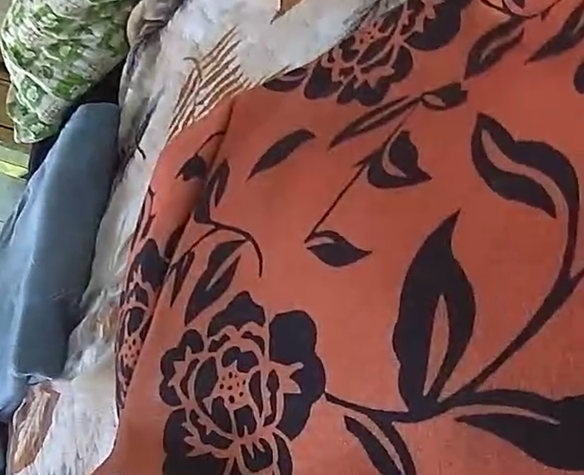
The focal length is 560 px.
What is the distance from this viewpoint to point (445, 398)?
0.383 feet

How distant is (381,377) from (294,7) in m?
0.312

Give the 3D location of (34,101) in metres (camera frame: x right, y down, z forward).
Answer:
(-0.310, -0.192, 0.641)

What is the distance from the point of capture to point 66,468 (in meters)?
0.366

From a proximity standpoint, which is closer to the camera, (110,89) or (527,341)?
(527,341)

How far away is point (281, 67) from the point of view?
1.133ft

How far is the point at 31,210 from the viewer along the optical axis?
0.614 m

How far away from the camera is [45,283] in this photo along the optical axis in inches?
19.44

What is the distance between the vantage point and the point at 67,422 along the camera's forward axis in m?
0.392

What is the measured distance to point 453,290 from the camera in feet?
0.413

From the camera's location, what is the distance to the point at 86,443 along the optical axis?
0.344 meters

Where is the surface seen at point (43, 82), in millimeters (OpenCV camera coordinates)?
(-291, -211, 625)

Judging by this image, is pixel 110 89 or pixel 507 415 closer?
pixel 507 415

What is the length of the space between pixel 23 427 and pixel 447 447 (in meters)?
0.522

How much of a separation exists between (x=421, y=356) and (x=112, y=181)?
512mm

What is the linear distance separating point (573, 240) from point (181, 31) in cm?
52.9

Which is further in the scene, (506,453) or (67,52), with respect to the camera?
(67,52)

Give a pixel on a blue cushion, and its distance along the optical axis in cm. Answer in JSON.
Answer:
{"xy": [46, 259], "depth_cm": 50.8}

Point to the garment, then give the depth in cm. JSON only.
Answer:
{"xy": [462, 295], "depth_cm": 12.4}
